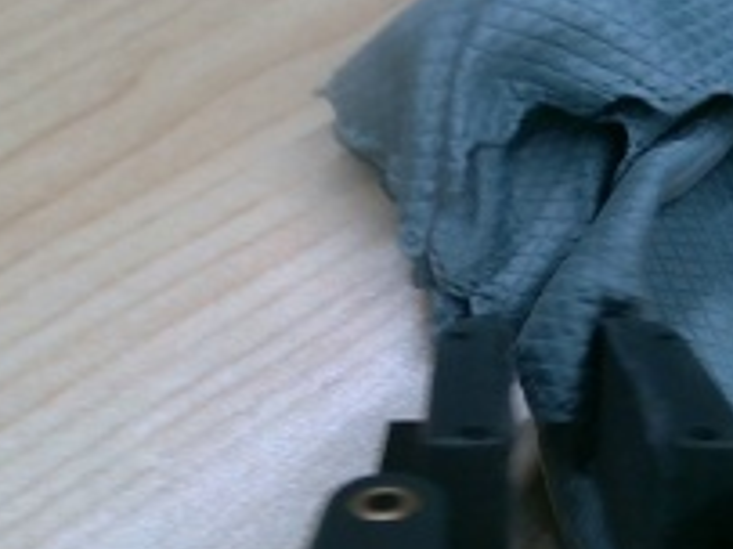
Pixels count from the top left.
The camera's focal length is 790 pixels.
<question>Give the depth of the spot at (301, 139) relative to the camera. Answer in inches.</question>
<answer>6.2in</answer>
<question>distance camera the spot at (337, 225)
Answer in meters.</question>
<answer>0.145m</answer>
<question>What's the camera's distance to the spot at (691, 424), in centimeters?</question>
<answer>7.1cm</answer>
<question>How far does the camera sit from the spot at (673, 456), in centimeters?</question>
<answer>6.8cm</answer>
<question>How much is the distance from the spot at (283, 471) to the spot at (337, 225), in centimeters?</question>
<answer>4.6cm</answer>
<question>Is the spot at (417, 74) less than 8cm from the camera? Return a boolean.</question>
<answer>False</answer>
